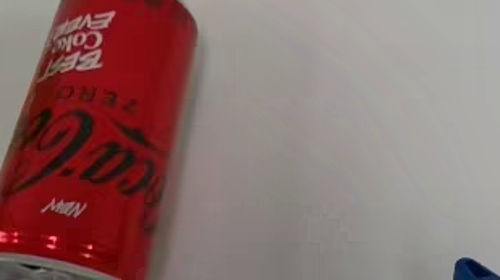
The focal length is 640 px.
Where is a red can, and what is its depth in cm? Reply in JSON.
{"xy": [80, 190], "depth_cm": 17.9}
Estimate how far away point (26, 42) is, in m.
0.27
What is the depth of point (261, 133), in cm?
24.1
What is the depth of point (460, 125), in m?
0.23
